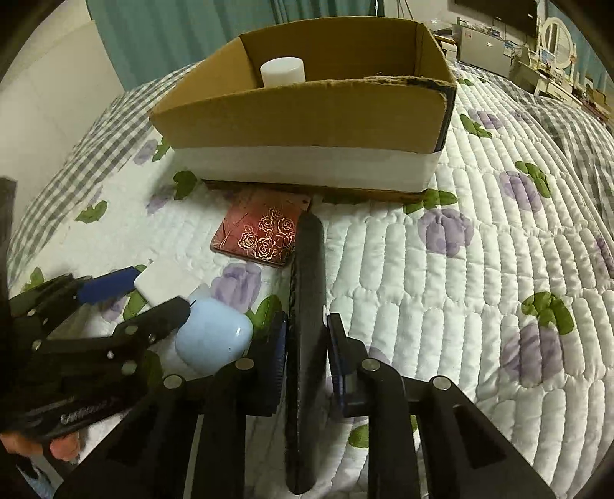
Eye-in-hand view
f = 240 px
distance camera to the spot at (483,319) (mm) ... 113
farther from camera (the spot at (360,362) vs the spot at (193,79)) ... spot at (193,79)
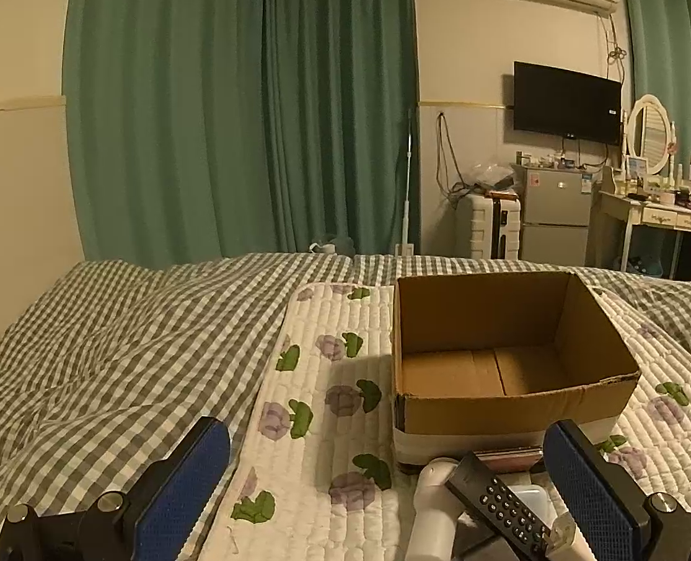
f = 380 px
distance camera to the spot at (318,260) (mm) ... 712
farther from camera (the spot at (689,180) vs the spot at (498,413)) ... spot at (689,180)
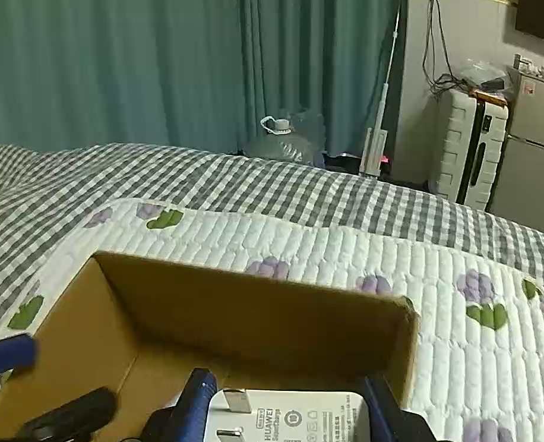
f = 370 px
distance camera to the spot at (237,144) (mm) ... 2213
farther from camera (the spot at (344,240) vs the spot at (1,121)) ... spot at (1,121)
